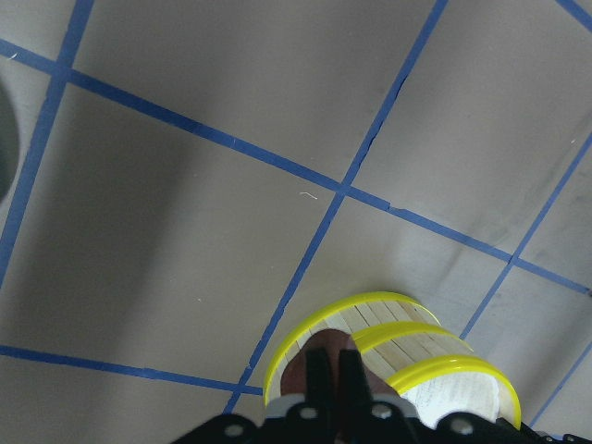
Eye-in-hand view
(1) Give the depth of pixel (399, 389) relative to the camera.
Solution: 34.1 cm
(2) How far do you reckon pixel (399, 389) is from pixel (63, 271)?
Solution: 28.9 cm
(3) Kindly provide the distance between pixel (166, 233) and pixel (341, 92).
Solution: 19.0 cm
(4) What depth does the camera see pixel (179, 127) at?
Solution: 33.4 cm
